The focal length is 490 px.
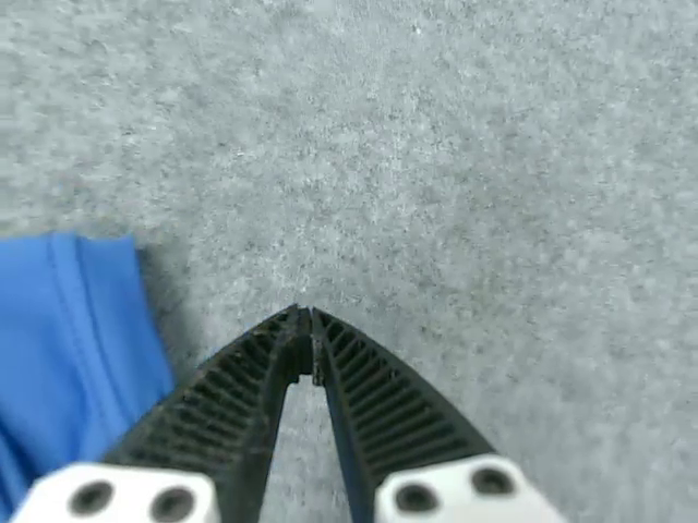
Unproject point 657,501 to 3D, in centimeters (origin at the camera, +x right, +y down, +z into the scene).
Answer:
(13.3, 10.5, 20.8)

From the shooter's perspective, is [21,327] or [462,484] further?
[21,327]

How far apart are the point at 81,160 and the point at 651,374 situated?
9.73 inches

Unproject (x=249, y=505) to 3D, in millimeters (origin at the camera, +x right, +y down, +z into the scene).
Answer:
(-17, 44, 88)

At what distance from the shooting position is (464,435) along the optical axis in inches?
3.45

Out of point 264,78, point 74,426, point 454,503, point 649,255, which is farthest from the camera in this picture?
point 649,255

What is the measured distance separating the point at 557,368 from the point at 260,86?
0.167 meters

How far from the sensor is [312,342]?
123mm

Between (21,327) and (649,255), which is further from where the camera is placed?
(649,255)

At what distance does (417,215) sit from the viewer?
0.666 feet

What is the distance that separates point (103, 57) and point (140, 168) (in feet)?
0.142

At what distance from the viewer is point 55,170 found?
16.9 cm

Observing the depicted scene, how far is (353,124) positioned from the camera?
0.663 feet

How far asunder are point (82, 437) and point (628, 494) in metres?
0.209

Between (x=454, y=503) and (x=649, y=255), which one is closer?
(x=454, y=503)

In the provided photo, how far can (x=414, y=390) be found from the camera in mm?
99

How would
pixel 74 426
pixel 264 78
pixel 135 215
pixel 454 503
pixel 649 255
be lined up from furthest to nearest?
pixel 649 255 → pixel 264 78 → pixel 135 215 → pixel 74 426 → pixel 454 503

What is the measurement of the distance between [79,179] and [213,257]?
52 millimetres

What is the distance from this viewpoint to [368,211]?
198 mm

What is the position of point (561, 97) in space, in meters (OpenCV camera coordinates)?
(0.102, -0.074, 0.233)

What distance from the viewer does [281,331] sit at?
12.1cm

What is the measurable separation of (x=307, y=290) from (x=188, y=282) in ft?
0.140

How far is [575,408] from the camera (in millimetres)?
206
